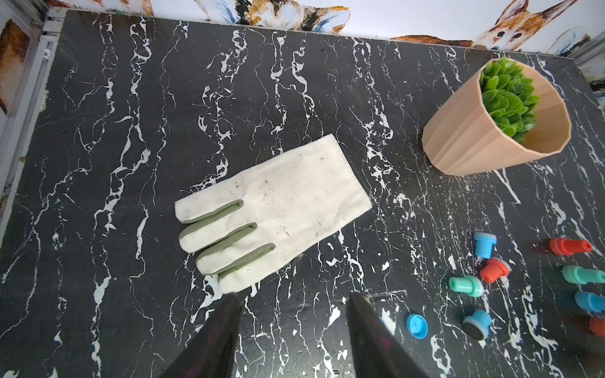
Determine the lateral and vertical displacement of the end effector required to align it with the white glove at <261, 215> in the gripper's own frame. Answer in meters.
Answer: Left: 0.047 m, then down: 0.078 m
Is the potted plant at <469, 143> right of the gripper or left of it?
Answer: Right
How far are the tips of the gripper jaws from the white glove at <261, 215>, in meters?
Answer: ~0.199 m
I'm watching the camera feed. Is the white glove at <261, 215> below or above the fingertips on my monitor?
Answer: Above
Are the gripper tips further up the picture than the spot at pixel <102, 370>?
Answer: Yes
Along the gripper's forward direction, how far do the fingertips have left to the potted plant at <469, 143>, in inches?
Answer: ~8.5 in
